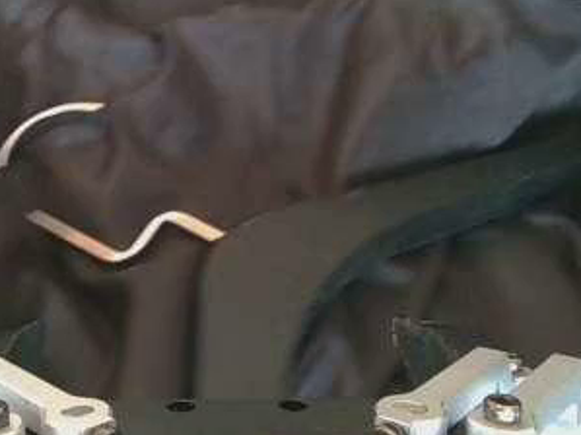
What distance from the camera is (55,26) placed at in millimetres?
323

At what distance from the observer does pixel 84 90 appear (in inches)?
12.48

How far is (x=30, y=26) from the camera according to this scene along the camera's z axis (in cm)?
32.3

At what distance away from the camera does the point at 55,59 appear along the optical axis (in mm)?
320

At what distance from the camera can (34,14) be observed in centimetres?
32.4
